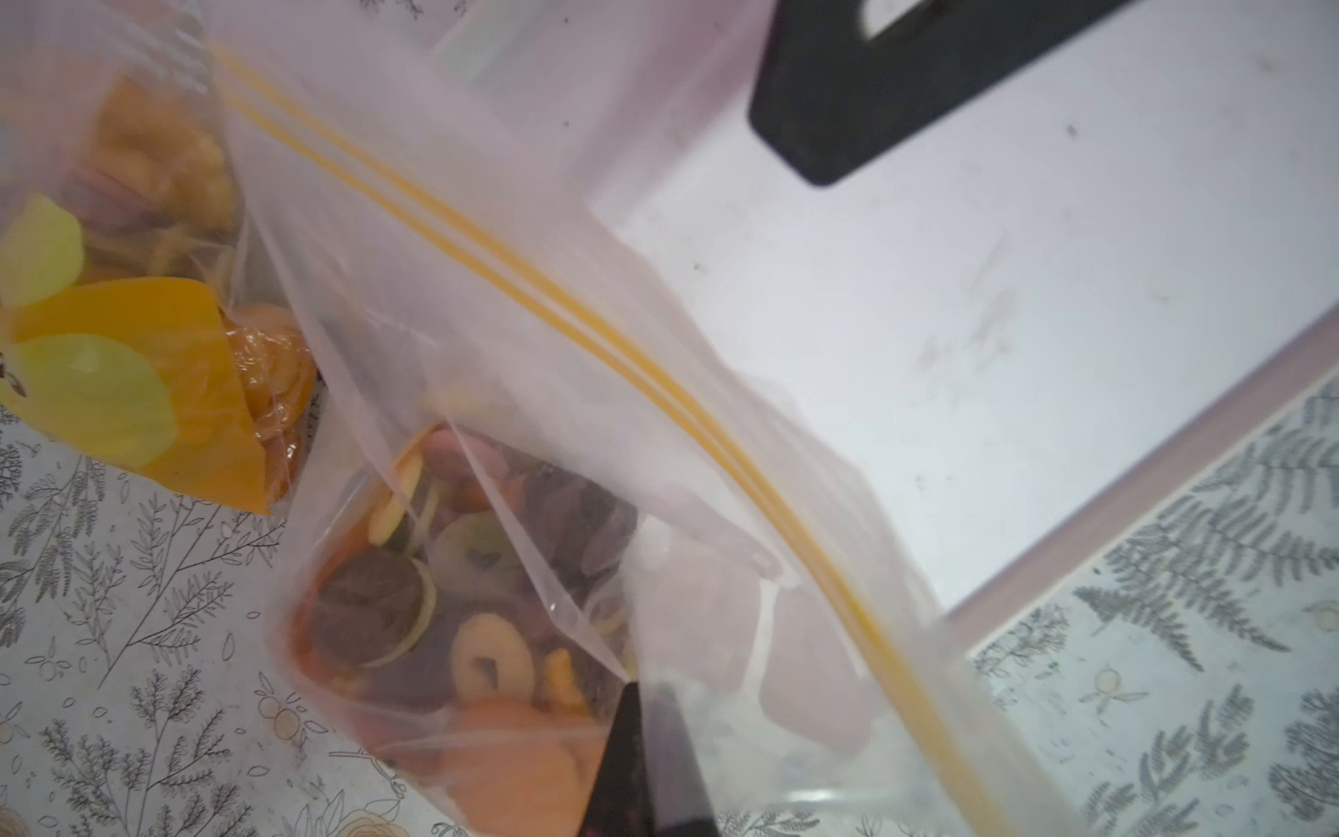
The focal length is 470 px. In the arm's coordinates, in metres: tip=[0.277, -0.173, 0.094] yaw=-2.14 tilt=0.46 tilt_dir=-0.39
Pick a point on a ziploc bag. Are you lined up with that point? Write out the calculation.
Ziploc bag: pixel (611, 538)
Where the gripper would land: (673, 577)
Gap right in the picture ~ -0.023 m
Gap up in the picture ~ 0.014 m
Picture right, in the arm's axes = (cos(yaw), sin(yaw)) = (cos(-2.14), sin(-2.14)) = (-0.539, -0.842)
Picture up, in the arm's axes = (-sin(yaw), cos(yaw)) = (0.842, -0.539)
Move = gap right * picture right + gap up * picture up = -0.023 * (-0.539, -0.842) + 0.014 * (0.842, -0.539) = (0.024, 0.012) m
Goal = tip + move = (0.277, -0.173) + (0.024, 0.012) = (0.301, -0.161) m
Distance to move = sqrt(0.024**2 + 0.012**2) = 0.027 m
Lined up (within 0.02 m)? 0.027 >= 0.02, so no
